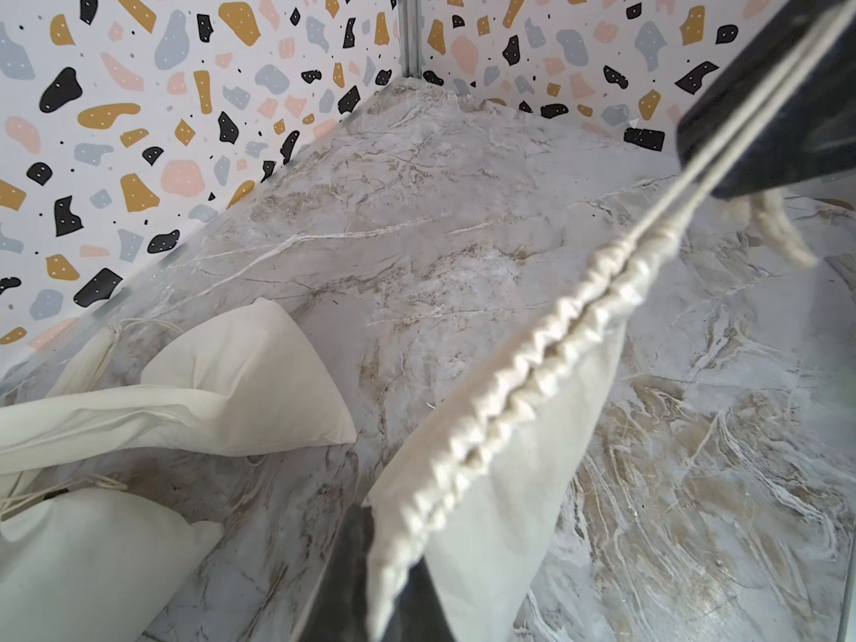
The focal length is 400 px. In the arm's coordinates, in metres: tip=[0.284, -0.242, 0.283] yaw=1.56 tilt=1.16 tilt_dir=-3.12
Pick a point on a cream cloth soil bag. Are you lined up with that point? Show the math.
Cream cloth soil bag: pixel (75, 571)
Going straight down, the gripper lands at: (378, 524)
Offset right in the picture ~ -0.211 m
Offset up in the picture ~ 0.016 m, after correcting for the viewing angle (in raw pixels, the point is below the landing spot)
Picture right, in the arm's axes = (cos(yaw), sin(yaw)) = (cos(1.56), sin(1.56)) = (0.011, 1.000)
Picture up, in the arm's axes = (-sin(yaw), cos(yaw)) = (-1.000, 0.011)
Move = offset right * picture right + offset up * picture up = -0.211 * (0.011, 1.000) + 0.016 * (-1.000, 0.011) = (-0.018, -0.211) m
Goal = tip + move = (0.284, -0.242) + (-0.018, -0.211) = (0.266, -0.453) m
Distance to move = sqrt((-0.018)**2 + (-0.211)**2) = 0.212 m
Lined up (within 0.02 m)? 0.212 >= 0.02, so no
